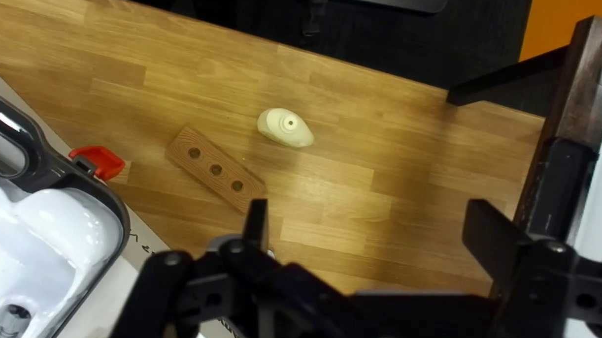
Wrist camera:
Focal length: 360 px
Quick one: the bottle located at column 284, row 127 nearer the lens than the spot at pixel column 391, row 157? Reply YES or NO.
YES
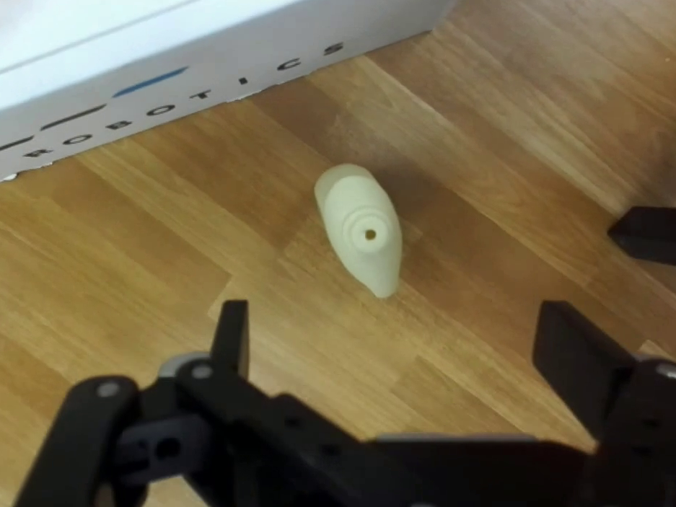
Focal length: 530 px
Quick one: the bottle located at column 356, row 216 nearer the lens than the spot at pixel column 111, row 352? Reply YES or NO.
YES
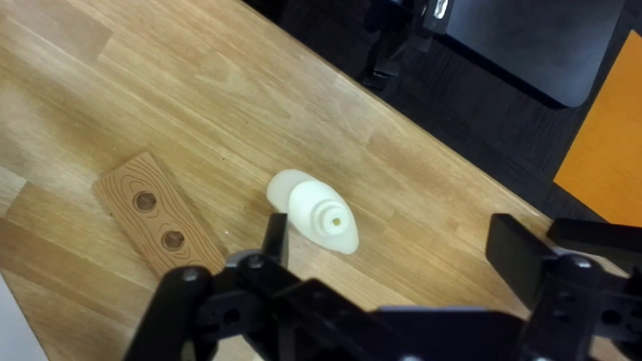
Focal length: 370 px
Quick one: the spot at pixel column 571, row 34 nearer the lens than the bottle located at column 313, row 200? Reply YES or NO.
NO
